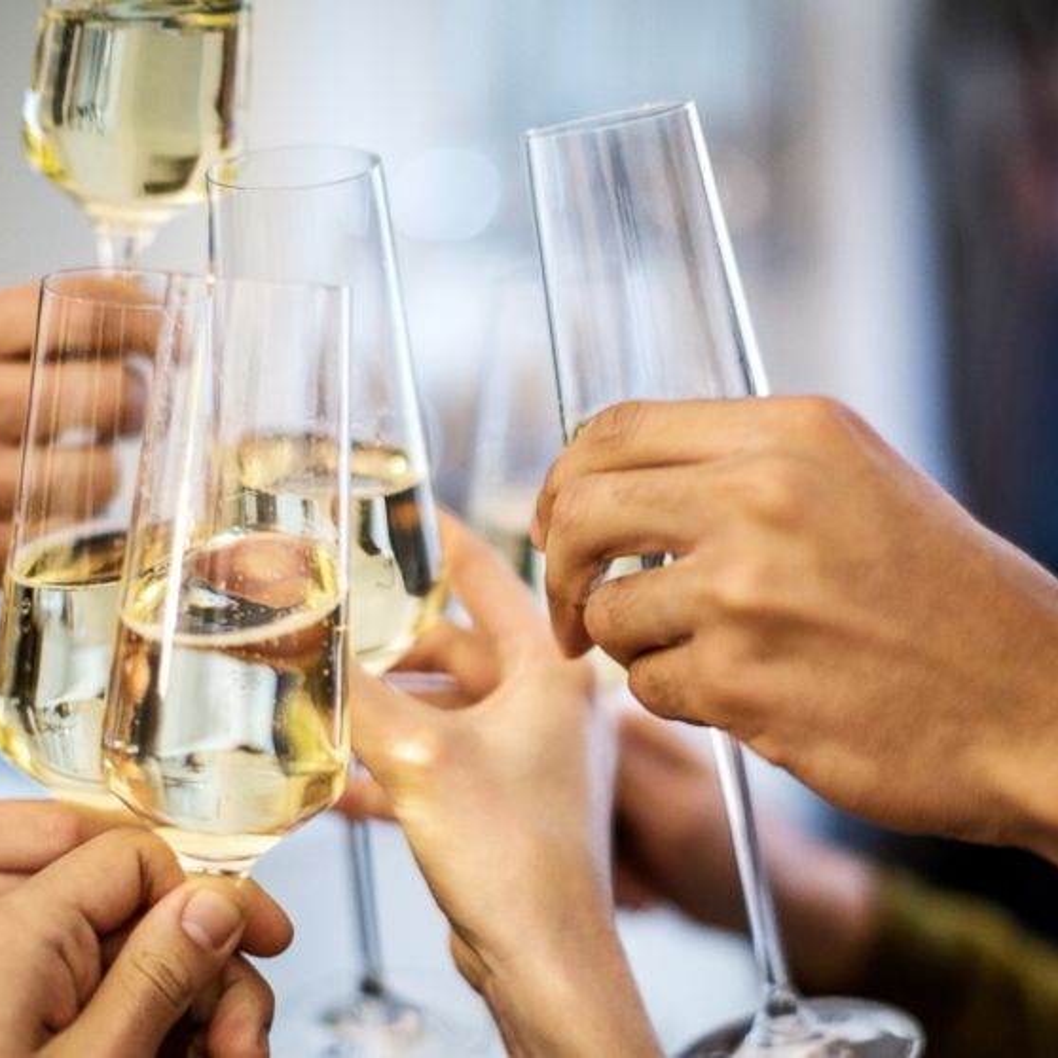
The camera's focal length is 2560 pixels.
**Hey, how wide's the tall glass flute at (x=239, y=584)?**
about 5.8 cm

